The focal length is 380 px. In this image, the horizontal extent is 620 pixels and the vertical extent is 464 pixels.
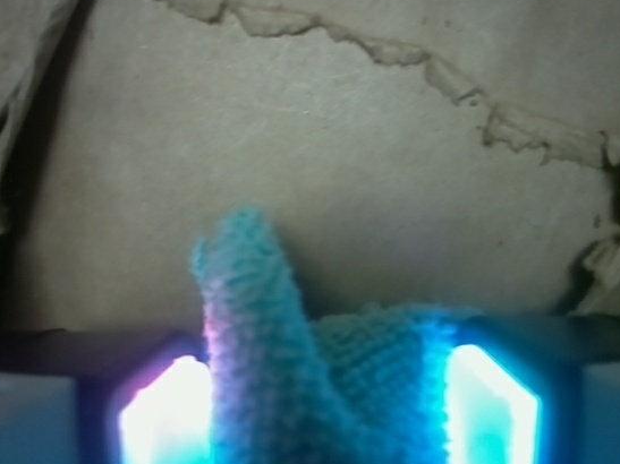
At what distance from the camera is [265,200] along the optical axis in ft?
0.22

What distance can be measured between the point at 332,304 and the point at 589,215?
0.05 metres

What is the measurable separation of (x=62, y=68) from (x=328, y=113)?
0.05m

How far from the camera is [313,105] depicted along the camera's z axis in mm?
63

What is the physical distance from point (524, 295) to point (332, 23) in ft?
0.19

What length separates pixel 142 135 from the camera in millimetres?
65

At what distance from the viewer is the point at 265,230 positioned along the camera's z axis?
0.215ft

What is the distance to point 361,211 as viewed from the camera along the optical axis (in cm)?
6.6

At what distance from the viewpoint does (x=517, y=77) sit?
0.06 metres

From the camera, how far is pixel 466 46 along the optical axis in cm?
6.0

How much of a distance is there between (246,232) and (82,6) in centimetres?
5.0

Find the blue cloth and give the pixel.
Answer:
(315, 398)

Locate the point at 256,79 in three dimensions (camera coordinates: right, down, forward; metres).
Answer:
(-0.009, -0.026, 0.063)

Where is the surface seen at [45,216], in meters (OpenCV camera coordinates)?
(-0.050, -0.003, 0.068)

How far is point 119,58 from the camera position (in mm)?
63
